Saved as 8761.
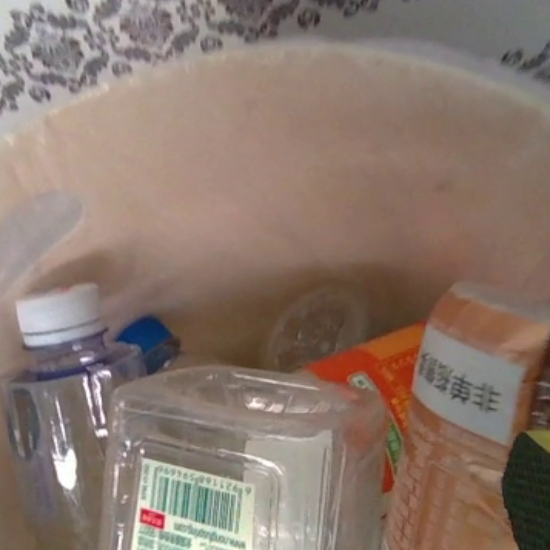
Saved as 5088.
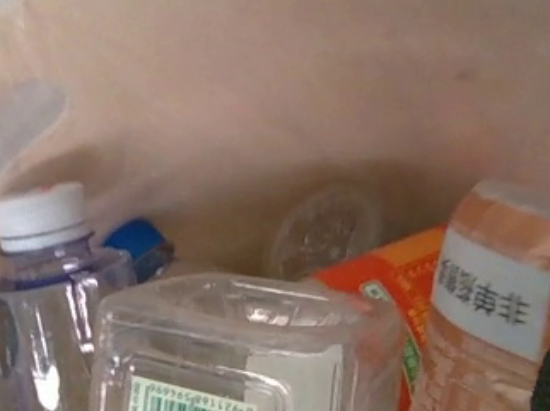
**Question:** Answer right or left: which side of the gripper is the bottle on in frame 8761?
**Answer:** Left.

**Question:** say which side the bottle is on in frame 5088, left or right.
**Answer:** Left.

